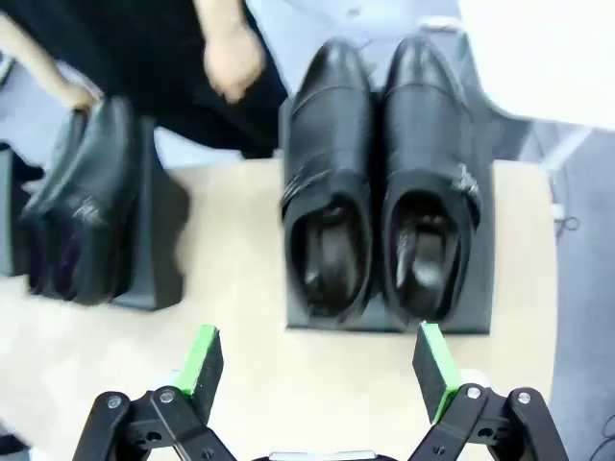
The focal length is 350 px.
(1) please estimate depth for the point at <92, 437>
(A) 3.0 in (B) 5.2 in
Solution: A
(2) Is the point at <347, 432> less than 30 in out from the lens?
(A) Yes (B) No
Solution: A
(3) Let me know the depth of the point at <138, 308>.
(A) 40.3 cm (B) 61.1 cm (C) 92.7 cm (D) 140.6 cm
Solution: A
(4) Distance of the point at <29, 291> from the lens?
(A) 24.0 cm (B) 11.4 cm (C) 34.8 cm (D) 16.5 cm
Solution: C
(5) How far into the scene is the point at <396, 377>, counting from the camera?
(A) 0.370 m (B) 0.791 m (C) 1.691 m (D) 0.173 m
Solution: A
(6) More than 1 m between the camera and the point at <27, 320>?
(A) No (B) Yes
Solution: A
